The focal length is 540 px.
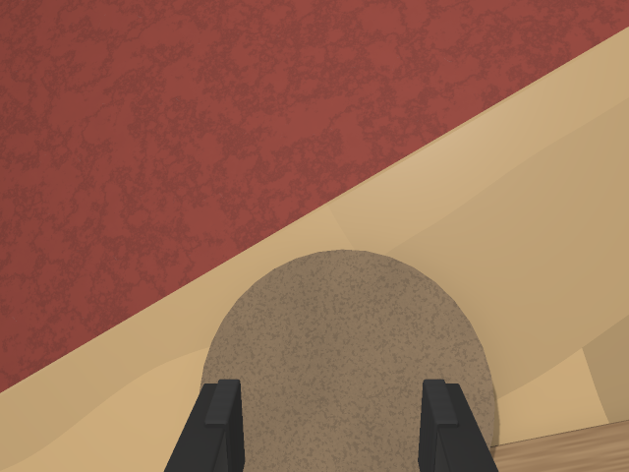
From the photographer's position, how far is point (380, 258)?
179 millimetres

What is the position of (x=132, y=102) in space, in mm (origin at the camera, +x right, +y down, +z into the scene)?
(-478, -350, 1440)

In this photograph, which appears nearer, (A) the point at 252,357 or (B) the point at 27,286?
(A) the point at 252,357

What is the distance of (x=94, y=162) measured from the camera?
142.5 centimetres

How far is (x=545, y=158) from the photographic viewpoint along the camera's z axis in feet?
0.585

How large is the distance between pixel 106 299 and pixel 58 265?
6.89 inches

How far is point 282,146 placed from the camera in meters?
1.282

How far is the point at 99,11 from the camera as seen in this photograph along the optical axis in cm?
155.4

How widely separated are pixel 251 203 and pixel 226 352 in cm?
109.4

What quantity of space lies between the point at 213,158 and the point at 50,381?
45.33 inches

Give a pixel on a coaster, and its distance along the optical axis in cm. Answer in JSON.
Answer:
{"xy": [344, 363], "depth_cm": 17.4}

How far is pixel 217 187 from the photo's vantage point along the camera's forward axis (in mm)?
1304

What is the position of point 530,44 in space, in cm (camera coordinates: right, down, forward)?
(47.5, -42.1, 117.2)

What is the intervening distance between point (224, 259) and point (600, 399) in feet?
3.716

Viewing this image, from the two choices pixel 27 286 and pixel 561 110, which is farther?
pixel 27 286

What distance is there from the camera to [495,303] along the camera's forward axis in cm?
17.2

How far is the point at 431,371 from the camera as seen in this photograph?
166 millimetres
